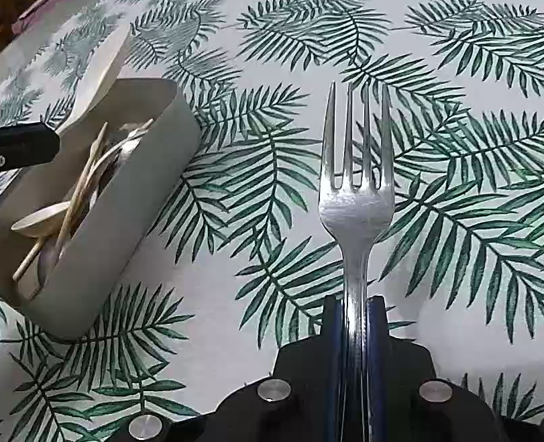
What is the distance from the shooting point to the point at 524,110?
0.889 ft

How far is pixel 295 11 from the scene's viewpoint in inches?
17.72

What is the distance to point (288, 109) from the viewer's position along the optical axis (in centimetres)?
33.8

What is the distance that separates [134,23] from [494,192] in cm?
56.6

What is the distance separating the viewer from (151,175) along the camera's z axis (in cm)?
29.3

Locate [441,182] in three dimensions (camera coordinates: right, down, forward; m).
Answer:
(0.111, -0.026, 0.255)

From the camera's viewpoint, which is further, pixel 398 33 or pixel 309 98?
pixel 398 33

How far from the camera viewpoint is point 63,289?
0.238 m

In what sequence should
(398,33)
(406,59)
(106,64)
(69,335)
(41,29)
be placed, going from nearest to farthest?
(106,64), (69,335), (406,59), (398,33), (41,29)

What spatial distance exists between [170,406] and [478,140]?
0.888 feet

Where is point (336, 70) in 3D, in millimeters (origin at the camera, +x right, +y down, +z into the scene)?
(55, -137, 356)

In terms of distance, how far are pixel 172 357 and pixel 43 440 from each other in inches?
4.85

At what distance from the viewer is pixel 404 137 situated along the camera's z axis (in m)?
0.287

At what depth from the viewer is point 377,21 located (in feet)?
1.295

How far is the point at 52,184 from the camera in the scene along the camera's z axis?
34.0 cm

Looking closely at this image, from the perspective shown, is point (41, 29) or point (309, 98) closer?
point (309, 98)

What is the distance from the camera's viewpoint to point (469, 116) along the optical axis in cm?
28.2

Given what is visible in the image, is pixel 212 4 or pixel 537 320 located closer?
pixel 537 320

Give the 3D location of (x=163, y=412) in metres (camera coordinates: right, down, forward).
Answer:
(-0.067, 0.110, 0.217)

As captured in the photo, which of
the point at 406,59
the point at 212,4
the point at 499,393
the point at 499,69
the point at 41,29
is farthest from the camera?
the point at 41,29

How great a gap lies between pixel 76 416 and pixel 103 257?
109 millimetres

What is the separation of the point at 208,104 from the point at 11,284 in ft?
0.803

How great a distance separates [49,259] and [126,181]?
11.5 cm
